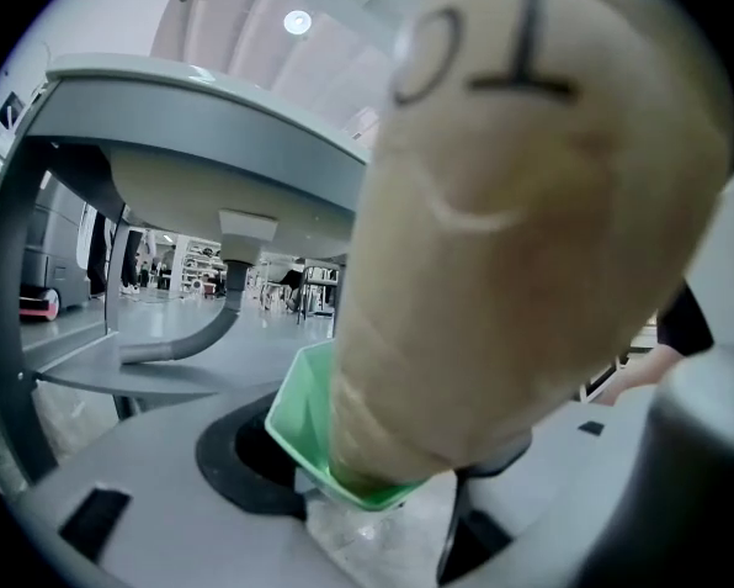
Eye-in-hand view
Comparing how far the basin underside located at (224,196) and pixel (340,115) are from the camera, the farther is pixel (340,115).
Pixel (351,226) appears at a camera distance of 309 millimeters.
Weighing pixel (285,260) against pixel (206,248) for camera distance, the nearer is pixel (285,260).
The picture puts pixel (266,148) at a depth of 142 millimeters.
